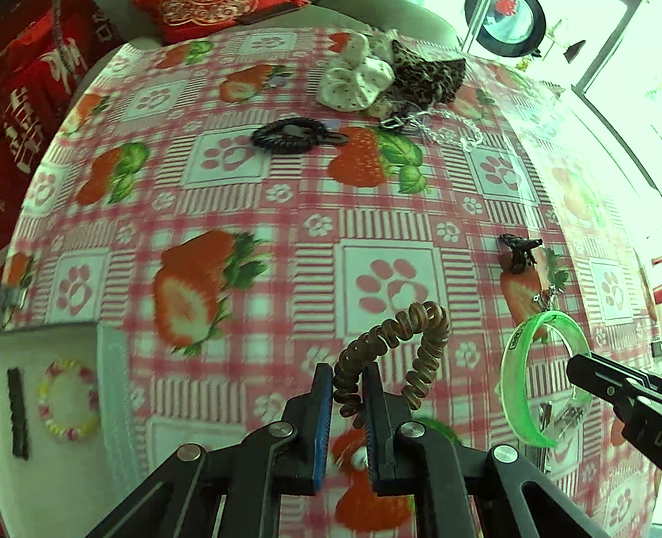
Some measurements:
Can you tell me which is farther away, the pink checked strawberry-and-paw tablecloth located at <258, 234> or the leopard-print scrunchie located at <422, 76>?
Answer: The leopard-print scrunchie.
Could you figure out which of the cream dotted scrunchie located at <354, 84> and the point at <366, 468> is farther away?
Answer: The cream dotted scrunchie located at <354, 84>.
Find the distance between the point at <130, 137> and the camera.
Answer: 9.9 inches.
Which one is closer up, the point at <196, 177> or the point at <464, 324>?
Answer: The point at <464, 324>.
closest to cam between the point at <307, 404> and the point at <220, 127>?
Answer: The point at <307, 404>.
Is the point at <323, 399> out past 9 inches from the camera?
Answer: No.
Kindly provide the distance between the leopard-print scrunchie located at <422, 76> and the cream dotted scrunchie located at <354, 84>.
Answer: 3.0 inches.
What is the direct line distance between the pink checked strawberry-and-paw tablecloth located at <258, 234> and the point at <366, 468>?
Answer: 6.7 inches.
